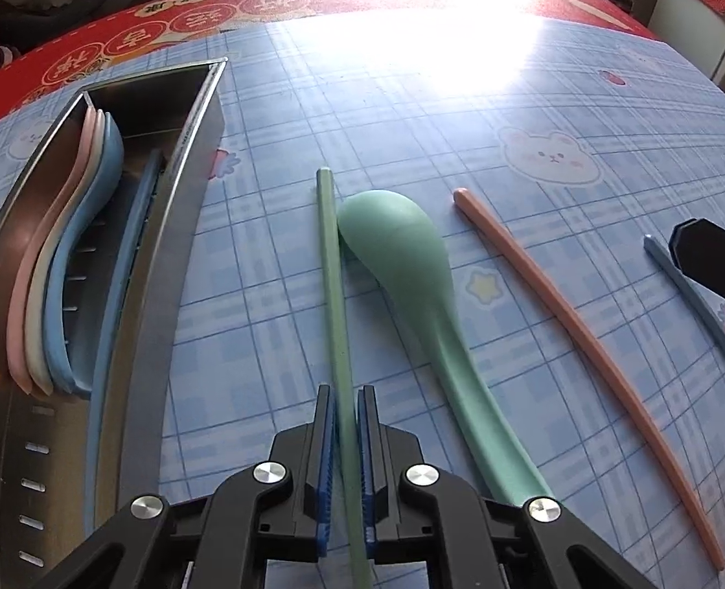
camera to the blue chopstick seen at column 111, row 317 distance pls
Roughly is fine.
14 centimetres
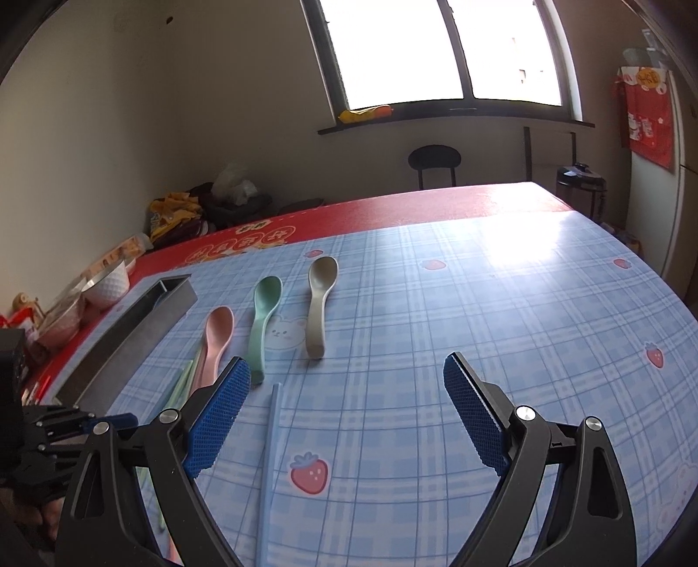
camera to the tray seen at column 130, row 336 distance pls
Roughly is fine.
25 centimetres
